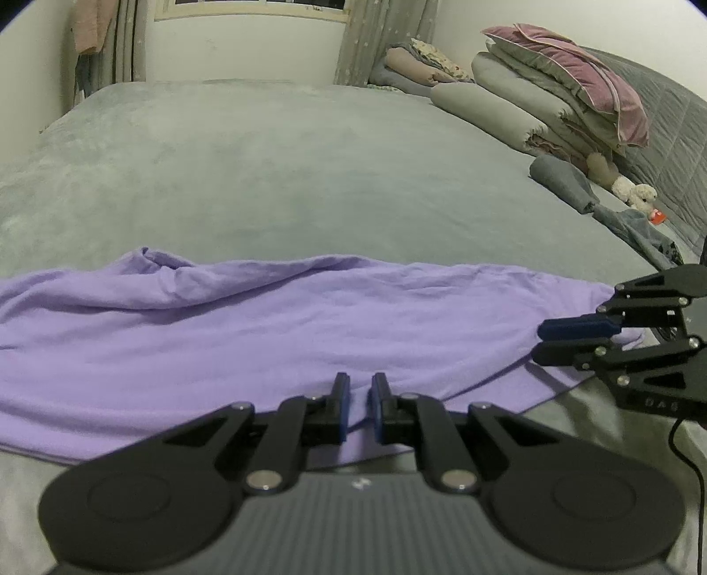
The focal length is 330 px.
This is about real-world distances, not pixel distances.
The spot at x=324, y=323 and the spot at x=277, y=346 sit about 32mm from each other.
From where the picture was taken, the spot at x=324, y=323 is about 193mm away.
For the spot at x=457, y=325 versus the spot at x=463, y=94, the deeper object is the spot at x=463, y=94.
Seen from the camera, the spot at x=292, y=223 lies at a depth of 279mm.
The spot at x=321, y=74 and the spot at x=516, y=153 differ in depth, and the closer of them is the spot at x=516, y=153.
